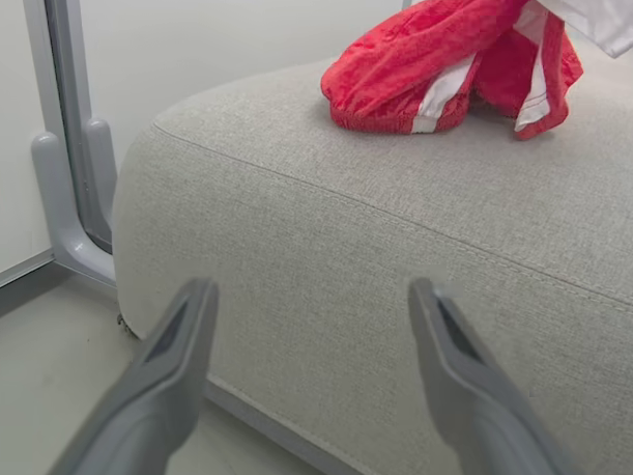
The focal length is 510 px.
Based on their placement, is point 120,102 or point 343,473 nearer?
point 343,473

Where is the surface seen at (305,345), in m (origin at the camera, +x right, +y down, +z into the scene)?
(-0.008, 0.085, 0.394)

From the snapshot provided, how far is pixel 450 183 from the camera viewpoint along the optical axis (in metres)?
0.355

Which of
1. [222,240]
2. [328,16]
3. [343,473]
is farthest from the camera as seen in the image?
[328,16]

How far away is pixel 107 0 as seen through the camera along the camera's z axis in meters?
0.676

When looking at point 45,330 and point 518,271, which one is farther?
point 45,330

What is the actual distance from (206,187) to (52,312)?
1.471ft

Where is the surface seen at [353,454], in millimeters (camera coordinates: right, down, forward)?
(31, 179, 409)

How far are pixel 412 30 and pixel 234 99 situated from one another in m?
0.171

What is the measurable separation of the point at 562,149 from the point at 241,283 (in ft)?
0.905

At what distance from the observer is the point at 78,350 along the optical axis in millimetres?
670

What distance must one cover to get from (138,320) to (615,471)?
432mm

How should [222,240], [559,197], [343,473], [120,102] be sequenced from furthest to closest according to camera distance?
[120,102], [343,473], [222,240], [559,197]

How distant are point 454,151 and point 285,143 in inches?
5.17

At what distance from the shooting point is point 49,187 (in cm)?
68.9

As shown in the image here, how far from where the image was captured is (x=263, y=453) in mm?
557

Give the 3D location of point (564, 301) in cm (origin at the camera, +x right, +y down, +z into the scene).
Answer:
(14.6, 3.8, 29.2)

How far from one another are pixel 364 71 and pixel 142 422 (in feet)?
1.190

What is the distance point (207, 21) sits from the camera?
0.848 metres

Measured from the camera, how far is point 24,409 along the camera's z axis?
58.3cm

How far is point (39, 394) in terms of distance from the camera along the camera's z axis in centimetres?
60.3

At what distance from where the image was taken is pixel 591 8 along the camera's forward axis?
12.61 inches

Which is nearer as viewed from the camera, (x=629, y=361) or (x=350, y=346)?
(x=629, y=361)
